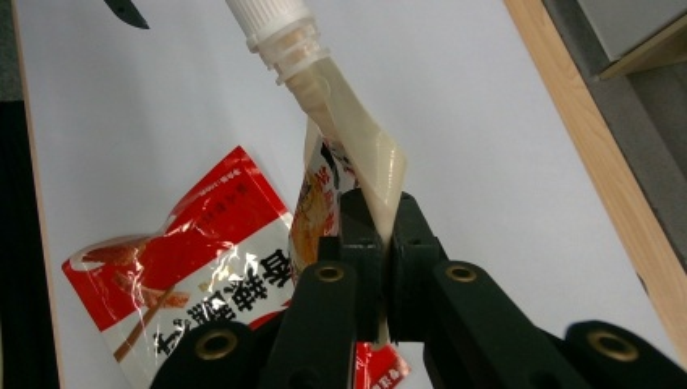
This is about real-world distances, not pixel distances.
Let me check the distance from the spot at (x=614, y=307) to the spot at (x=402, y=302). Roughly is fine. 37 cm
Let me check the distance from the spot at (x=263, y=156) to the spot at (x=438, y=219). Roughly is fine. 17 cm
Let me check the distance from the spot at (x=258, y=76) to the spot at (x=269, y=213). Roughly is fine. 13 cm
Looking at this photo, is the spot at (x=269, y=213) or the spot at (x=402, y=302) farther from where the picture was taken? the spot at (x=269, y=213)
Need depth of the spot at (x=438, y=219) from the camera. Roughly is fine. 32 cm
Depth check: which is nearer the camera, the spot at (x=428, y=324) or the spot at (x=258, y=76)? the spot at (x=428, y=324)
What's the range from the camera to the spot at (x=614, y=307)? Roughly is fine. 34 cm
